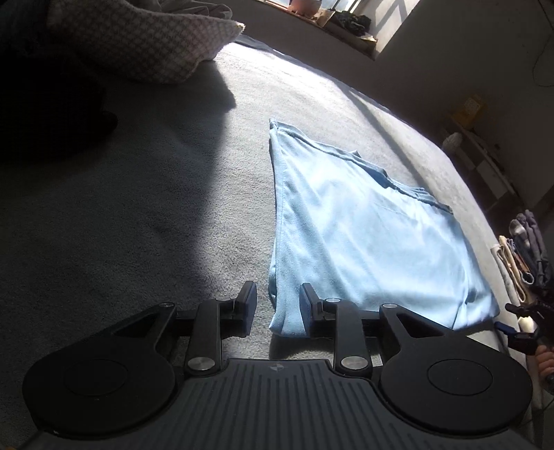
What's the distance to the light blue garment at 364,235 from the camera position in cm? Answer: Approx. 28.7 centimetres.
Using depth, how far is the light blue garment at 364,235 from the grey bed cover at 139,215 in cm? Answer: Approx. 23.4 centimetres.
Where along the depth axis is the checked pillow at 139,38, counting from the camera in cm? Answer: Approx. 23.6 centimetres.
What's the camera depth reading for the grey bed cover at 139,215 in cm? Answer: Approx. 18.6 centimetres.
